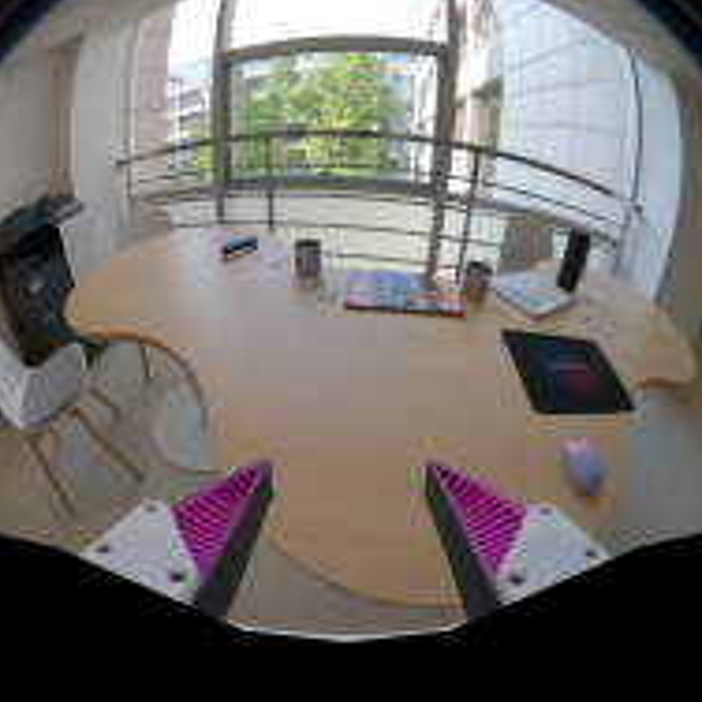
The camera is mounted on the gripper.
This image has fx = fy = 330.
the dark mouse mat at 565,375 depth value	56.0 cm
the laptop at 405,293 depth from viewpoint	77.9 cm
the table at 304,397/the surface at 446,214 farther from lens	the surface at 446,214
distance camera to the surface at 435,259	211.6 cm
line length the laptop at 405,293 to the table at 304,397	40.3 cm
